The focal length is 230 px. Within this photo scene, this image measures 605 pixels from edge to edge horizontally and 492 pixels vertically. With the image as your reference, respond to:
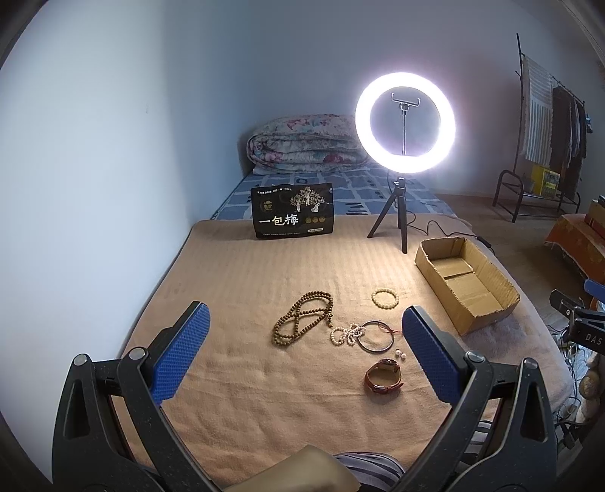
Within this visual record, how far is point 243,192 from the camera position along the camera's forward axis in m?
1.10

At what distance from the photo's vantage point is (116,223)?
1.253ft

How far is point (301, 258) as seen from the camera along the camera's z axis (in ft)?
1.98

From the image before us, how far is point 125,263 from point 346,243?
1.895ft

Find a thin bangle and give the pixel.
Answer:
[375,336]

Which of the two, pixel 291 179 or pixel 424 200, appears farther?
pixel 291 179

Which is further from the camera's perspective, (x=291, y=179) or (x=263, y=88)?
(x=263, y=88)

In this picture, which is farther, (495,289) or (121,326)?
(495,289)

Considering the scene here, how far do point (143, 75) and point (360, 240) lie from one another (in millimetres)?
772

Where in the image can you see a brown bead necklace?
(302, 317)

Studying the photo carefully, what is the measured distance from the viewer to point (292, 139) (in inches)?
48.02

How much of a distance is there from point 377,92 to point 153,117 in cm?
58.0

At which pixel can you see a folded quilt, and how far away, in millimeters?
[306, 142], 1233 millimeters

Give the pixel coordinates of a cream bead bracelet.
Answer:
[385, 297]

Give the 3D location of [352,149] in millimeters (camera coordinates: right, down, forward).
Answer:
(282, -510, 1244)

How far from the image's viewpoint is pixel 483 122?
141.7cm

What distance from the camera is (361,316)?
1.408 feet

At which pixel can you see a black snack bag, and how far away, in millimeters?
(292, 215), 666 millimeters

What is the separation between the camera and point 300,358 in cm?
36.0

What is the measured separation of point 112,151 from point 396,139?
66.4 centimetres

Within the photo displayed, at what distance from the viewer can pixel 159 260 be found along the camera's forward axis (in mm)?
544

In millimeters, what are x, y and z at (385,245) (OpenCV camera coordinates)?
(235, 18, 639)

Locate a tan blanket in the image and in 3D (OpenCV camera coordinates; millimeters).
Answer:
[234,287], at (-159, 112, 513)
